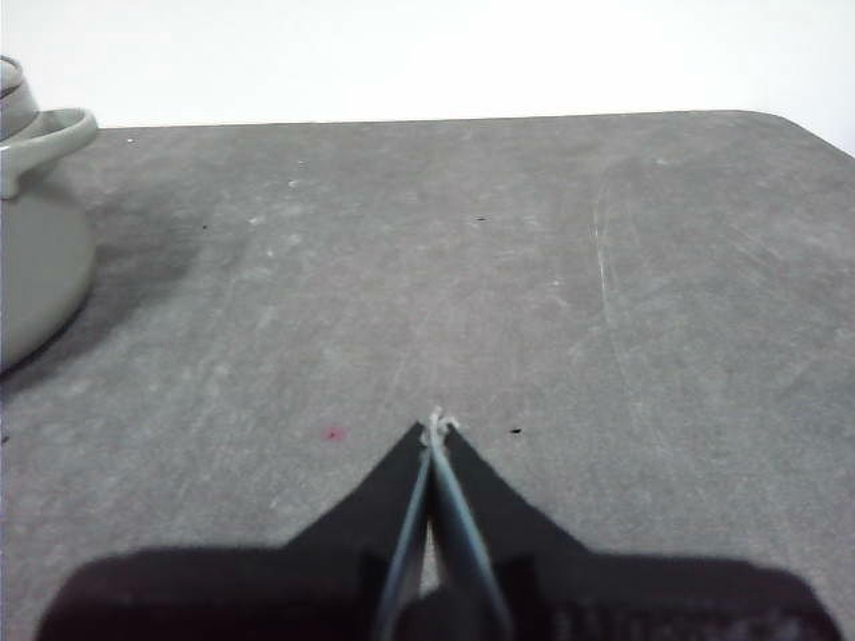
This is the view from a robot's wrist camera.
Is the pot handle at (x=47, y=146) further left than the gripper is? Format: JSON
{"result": true}
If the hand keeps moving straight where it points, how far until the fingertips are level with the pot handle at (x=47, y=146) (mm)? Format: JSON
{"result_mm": 193}
